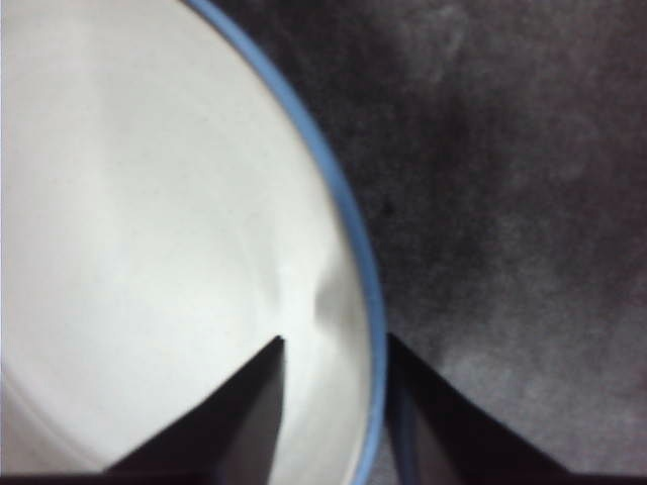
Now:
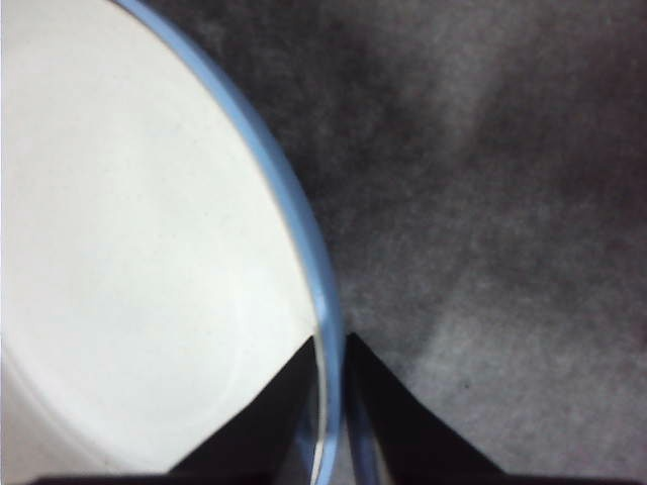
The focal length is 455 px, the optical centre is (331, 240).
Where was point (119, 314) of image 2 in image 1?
out of view
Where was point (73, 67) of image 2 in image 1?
out of view
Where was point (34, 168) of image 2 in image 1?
out of view
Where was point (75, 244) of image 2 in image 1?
out of view
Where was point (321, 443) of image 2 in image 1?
moved
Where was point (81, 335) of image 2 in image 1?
out of view
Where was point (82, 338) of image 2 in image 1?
out of view
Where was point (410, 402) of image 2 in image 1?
on the gripper
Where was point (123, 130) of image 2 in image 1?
out of view
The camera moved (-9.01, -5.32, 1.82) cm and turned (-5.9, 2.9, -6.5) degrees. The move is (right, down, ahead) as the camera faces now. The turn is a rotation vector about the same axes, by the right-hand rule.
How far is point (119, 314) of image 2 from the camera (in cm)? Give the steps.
Same point in image 1: out of view, so can't triangulate
Depth by eye: about 17.8 cm
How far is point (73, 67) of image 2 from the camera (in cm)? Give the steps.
Same point in image 1: out of view, so can't triangulate
Depth by eye: about 14.5 cm
